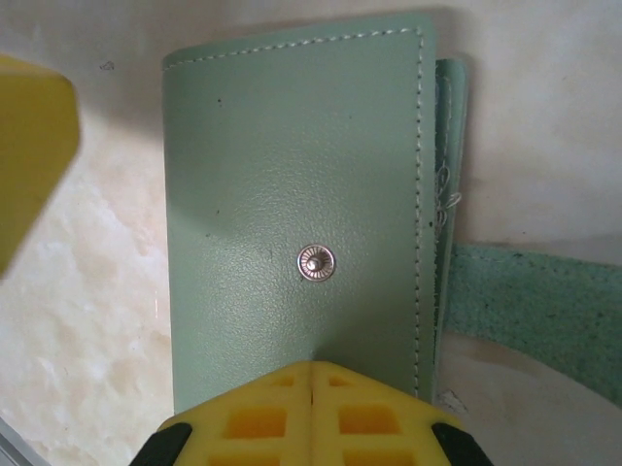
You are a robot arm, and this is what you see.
(1) Check whether the distance from the camera to point (545, 48) is below 5 centimetres. Answer yes or no.
Solution: No
(2) Can you tell how far point (486, 114) is from the camera (cm)?
Solution: Around 8.6 centimetres
(3) Estimate the camera's range to point (318, 275). Give it in cm.
Solution: Around 8.9 centimetres
